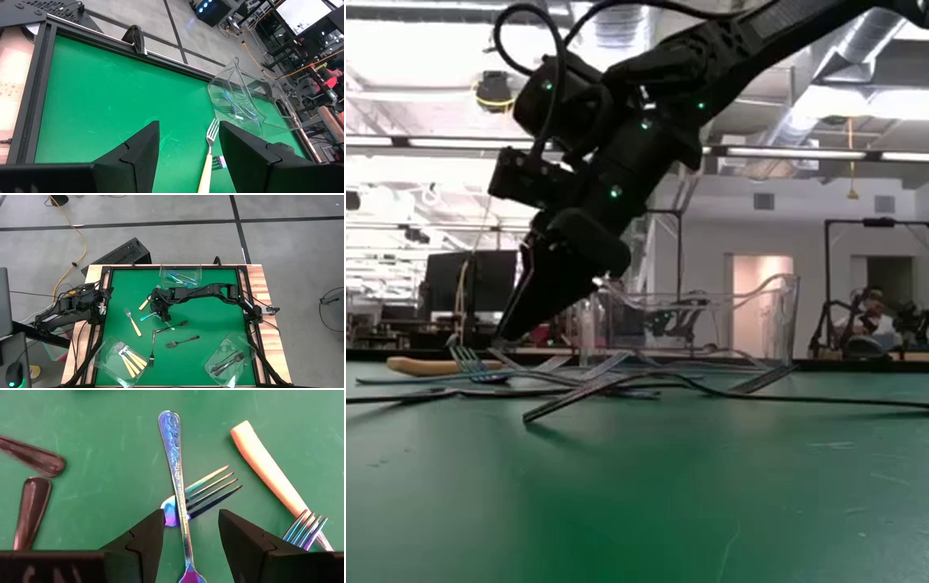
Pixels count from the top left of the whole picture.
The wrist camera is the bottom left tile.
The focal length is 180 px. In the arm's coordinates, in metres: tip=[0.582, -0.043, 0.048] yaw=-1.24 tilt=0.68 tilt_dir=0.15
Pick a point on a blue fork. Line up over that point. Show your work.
Blue fork: pixel (176, 470)
Where the gripper would land: (178, 523)
Error right in the picture: about -0.003 m
Error up in the picture: about 0.044 m
Picture right, in the arm's axes = (cos(yaw), sin(yaw)) = (cos(-1.24), sin(-1.24)) = (0.325, -0.946)
Picture up, in the arm's axes = (-sin(yaw), cos(yaw)) = (0.946, 0.325)
Move = error right * picture right + error up * picture up = -0.003 * (0.325, -0.946) + 0.044 * (0.946, 0.325) = (0.041, 0.017) m
Goal = tip + move = (0.582, -0.043) + (0.041, 0.017) = (0.623, -0.026) m
Length of the move = sqrt(0.041^2 + 0.017^2) = 0.044 m
Lined up already (within 0.02 m)? 0.044 >= 0.02, so no
